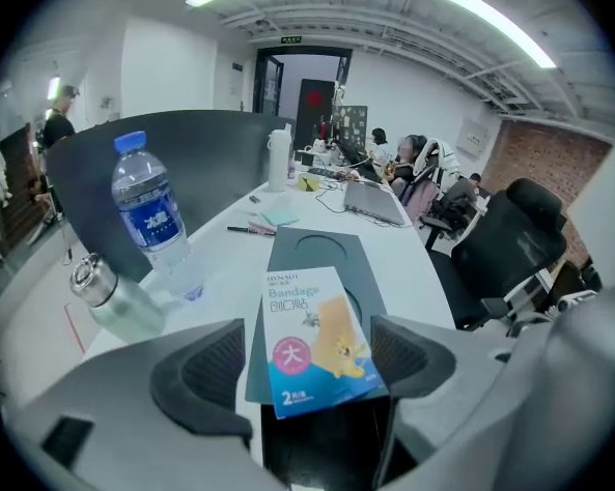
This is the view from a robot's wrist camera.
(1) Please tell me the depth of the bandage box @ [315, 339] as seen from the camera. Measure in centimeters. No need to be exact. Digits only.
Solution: 12
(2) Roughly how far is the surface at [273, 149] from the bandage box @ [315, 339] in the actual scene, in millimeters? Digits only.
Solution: 516
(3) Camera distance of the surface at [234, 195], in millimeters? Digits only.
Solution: 413
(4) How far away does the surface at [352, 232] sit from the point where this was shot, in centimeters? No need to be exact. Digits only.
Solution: 41
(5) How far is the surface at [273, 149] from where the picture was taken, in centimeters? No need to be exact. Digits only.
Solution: 45
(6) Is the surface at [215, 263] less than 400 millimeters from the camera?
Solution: yes
